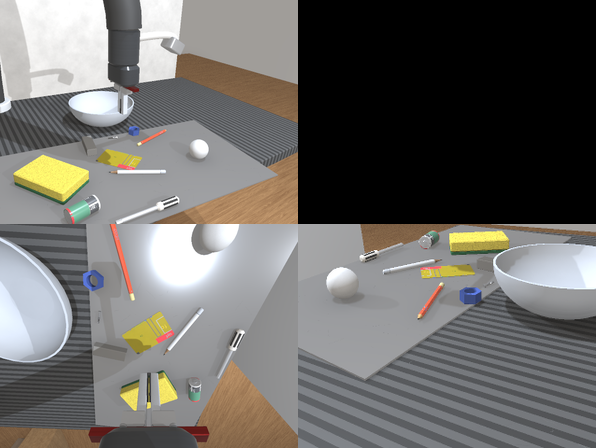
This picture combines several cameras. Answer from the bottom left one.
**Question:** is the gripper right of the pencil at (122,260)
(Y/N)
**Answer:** Y

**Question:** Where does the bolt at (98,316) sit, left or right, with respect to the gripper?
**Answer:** Should be left.

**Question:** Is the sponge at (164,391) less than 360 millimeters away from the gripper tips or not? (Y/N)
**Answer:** Y

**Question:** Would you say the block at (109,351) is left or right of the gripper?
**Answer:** The block at (109,351)? left.

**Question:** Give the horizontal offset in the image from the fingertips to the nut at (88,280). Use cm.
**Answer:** Roughly 9.3 centimeters to the left.

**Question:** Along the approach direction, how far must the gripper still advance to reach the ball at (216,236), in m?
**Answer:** The ball at (216,236): 0.070 meters.

